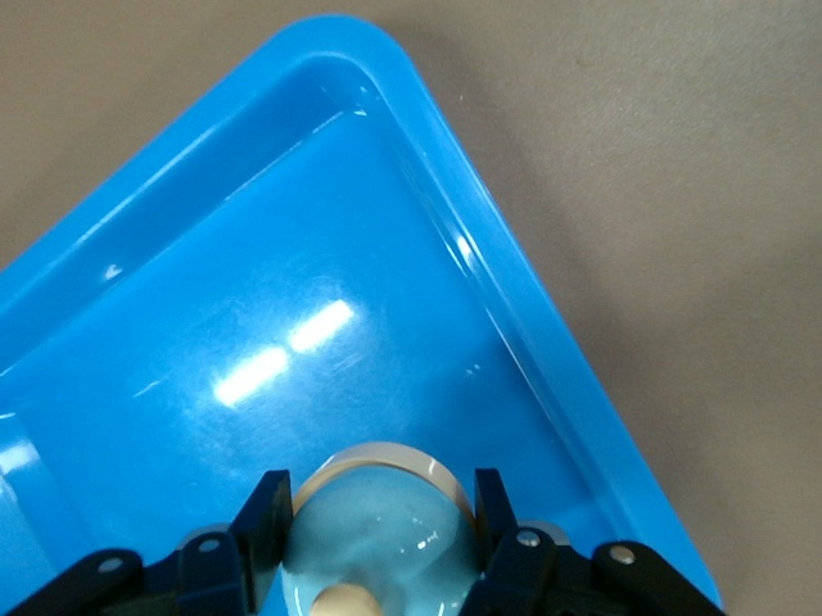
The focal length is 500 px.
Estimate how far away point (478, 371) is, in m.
0.195
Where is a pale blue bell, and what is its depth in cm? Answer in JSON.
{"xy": [373, 539], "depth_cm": 12.1}
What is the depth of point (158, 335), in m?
0.230
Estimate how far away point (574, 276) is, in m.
0.185
